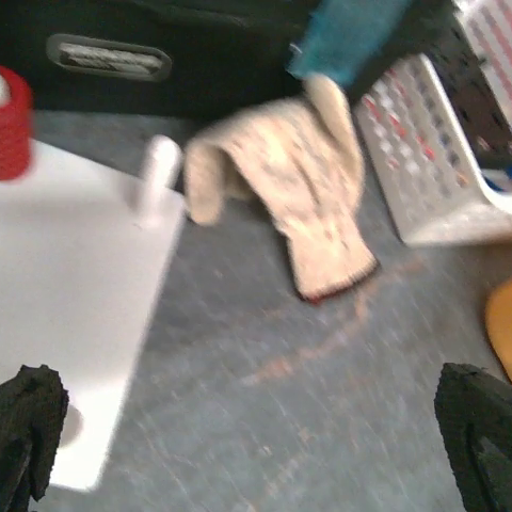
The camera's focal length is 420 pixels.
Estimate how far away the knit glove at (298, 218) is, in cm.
25.6
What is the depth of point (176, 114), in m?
0.28
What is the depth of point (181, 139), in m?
0.28
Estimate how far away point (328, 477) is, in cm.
22.5
